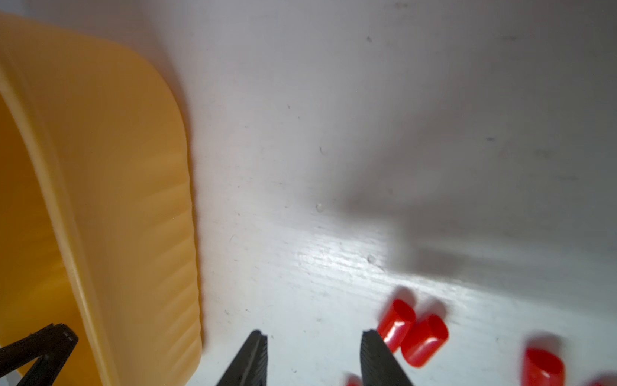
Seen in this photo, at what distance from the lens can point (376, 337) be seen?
8.6cm

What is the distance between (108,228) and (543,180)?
0.154m

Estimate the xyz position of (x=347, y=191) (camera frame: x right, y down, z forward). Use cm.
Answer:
(1.7, 0.0, 11.0)

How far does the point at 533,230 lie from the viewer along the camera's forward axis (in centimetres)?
8.6

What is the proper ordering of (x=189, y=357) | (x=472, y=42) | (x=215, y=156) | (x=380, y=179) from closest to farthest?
(x=472, y=42), (x=380, y=179), (x=215, y=156), (x=189, y=357)

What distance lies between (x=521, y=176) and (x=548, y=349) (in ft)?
0.215

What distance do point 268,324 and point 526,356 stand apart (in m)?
0.127

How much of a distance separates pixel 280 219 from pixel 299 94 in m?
0.057

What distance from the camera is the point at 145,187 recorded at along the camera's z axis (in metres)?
0.110

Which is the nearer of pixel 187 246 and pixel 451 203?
pixel 451 203

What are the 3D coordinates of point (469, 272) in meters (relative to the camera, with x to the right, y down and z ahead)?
(0.064, 0.030, 0.098)

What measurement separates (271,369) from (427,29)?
0.634 feet

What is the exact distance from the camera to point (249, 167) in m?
0.128

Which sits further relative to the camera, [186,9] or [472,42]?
[186,9]

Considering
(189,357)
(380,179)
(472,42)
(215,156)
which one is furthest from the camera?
(189,357)

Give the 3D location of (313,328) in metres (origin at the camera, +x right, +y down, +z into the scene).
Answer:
(0.003, 0.072, 0.141)

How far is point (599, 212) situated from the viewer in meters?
0.078

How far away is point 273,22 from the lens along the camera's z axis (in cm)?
10.3

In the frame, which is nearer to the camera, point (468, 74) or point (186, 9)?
point (468, 74)

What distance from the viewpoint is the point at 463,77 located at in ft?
0.273

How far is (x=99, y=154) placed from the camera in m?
0.089

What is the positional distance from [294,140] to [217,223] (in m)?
0.071

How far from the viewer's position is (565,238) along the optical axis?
83 mm
